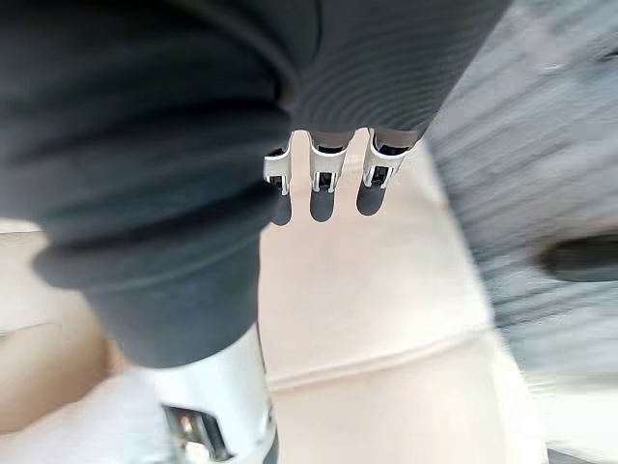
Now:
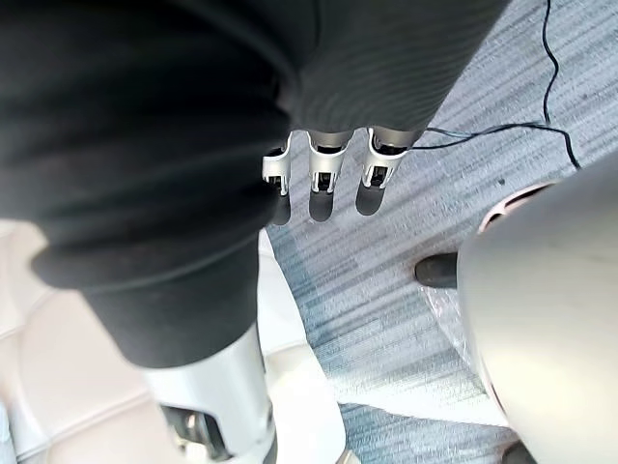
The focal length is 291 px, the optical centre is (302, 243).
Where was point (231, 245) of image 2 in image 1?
on the gripper
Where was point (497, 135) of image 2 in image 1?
out of view
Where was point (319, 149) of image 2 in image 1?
on the gripper
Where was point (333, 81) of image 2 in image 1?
on the gripper
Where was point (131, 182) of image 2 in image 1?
on the gripper
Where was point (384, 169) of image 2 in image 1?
on the gripper
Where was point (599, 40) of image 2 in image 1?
out of view
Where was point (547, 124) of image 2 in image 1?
out of view
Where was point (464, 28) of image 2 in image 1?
on the gripper
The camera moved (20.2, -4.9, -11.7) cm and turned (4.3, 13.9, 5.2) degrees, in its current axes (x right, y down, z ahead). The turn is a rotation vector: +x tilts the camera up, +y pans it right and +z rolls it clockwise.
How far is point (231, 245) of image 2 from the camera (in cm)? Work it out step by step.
Match in image 1: it moves with the camera, so can't triangulate
Depth by eye ≈ 6.2 cm
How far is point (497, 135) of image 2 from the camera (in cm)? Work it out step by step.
Match in image 1: out of view, so can't triangulate
Depth by eye ≈ 51.8 cm
